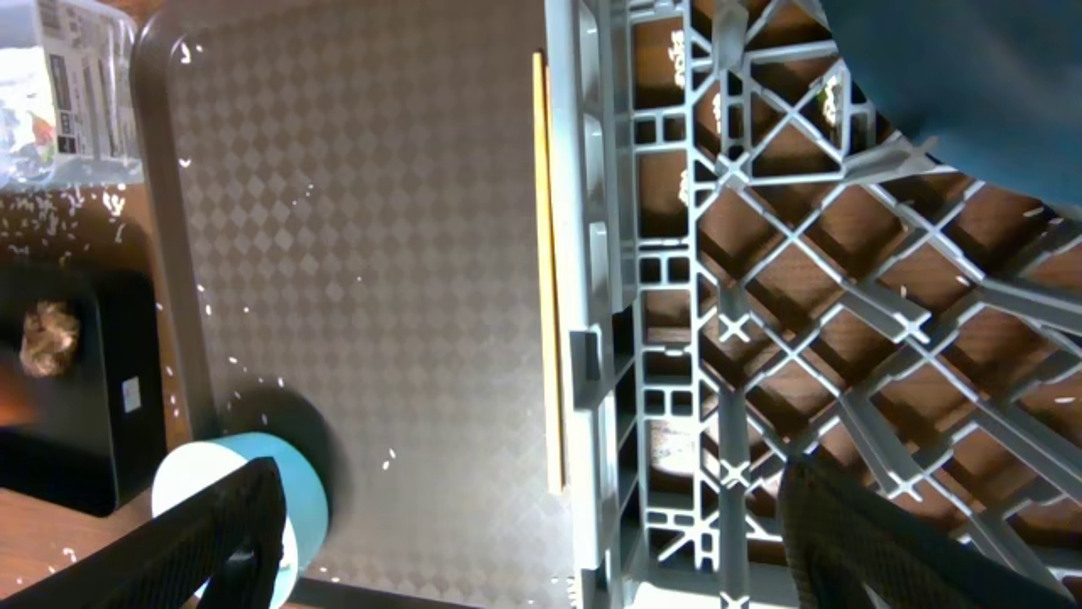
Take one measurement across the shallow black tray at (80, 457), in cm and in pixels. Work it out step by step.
True size ~ 18.4 cm
Edges: (82, 269), (82, 510)
Size in the image = 510 - 269 = 241 px
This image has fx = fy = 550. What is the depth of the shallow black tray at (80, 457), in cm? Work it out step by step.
Depth = focal length * true size / size in the image = 550 * 18.4 / 241 = 42.0 cm
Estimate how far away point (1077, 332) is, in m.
0.172
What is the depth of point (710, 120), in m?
0.255
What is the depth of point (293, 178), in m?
0.342
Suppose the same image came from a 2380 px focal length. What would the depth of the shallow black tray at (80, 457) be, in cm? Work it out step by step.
Depth = focal length * true size / size in the image = 2380 * 18.4 / 241 = 181.7 cm
